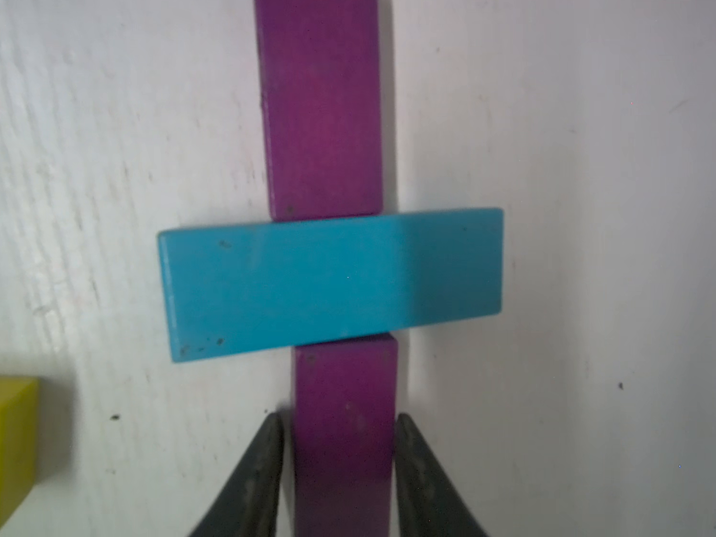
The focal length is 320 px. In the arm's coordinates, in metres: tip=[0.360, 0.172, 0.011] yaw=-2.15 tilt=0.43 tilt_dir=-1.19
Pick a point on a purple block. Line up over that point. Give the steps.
Purple block: at (322, 87)
Where the gripper would land: (332, 431)
Error right in the image: about -0.005 m
Error up in the image: about 0.089 m
Image right, in the arm's axes = (cos(yaw), sin(yaw)) = (cos(-2.15), sin(-2.15)) = (-0.547, -0.837)
Image up, in the arm's axes = (-sin(yaw), cos(yaw)) = (0.837, -0.547)
Move = error right * image right + error up * image up = -0.005 * (-0.547, -0.837) + 0.089 * (0.837, -0.547) = (0.077, -0.044) m
Goal = tip + move = (0.360, 0.172) + (0.077, -0.044) = (0.437, 0.128) m
Distance to move = sqrt(0.077^2 + (-0.044)^2) = 0.089 m
Lined up before moving (within 0.02 m)? 0.089 >= 0.02, so no
